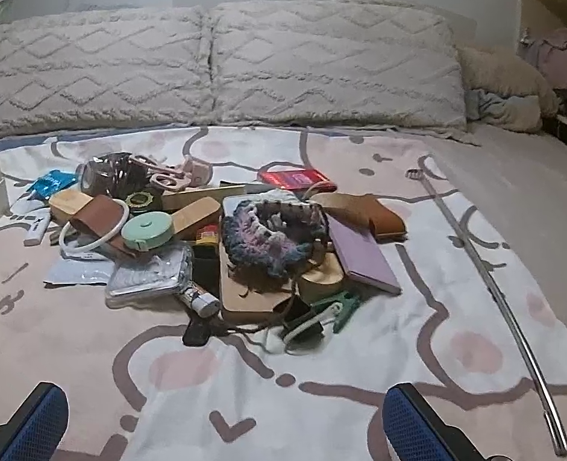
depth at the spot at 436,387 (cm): 22.8
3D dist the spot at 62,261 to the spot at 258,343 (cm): 21.8
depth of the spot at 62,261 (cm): 32.5
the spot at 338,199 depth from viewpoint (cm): 37.1
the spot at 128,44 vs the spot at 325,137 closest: spot at 325,137
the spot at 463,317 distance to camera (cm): 29.6
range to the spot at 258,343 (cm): 26.2
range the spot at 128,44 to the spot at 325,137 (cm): 54.6
